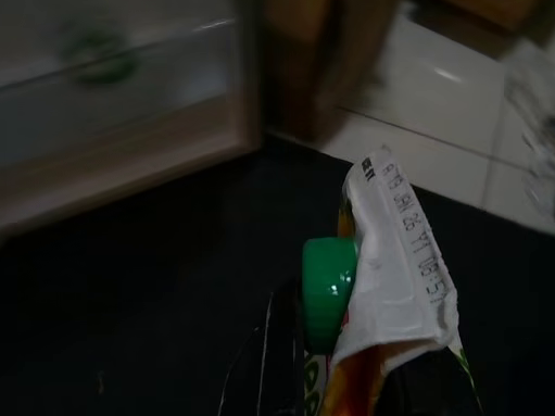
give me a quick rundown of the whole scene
A carton with a green cap and a white top flap is in the foreground against a black area. Behind it there's pale tiled flooring and something brown, with a blurry light-framed panel or container at upper left. The image is dim and partly blurred.

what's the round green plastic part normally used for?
It's a cap for closing the carton's opening.

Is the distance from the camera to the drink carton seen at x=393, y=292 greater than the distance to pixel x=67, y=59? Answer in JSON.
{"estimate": false}

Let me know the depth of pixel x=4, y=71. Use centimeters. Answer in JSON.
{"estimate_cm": 39.4}

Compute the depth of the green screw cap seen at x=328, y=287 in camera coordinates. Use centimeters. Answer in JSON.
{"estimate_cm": 8.9}

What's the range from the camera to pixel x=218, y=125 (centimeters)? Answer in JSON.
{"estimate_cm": 68.2}

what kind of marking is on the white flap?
printed dark letters and numbers

